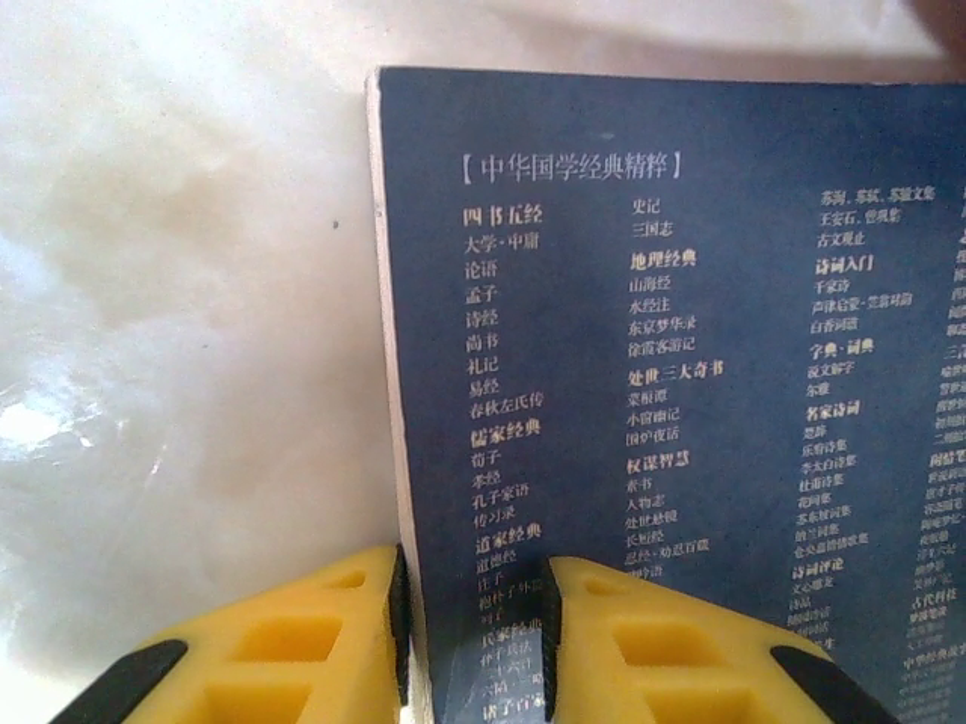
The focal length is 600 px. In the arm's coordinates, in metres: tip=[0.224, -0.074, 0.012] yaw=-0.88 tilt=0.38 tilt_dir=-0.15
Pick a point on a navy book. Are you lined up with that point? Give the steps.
Navy book: pixel (678, 377)
Where the gripper would land: (478, 583)
Error right in the picture ≈ 0.033 m
Error up in the picture ≈ 0.031 m
Picture right, in the arm's axes = (cos(yaw), sin(yaw)) = (cos(-0.88), sin(-0.88)) = (0.637, -0.771)
Picture up, in the arm's axes = (-sin(yaw), cos(yaw)) = (0.771, 0.637)
Move = error right × picture right + error up × picture up = 0.033 × (0.637, -0.771) + 0.031 × (0.771, 0.637) = (0.045, -0.006) m
Target = tip + move = (0.224, -0.074) + (0.045, -0.006) = (0.269, -0.080) m
Distance to move = √(0.045² + (-0.006)²) = 0.045 m
Lined up (within 0.02 m)? 0.045 ≥ 0.02, so no
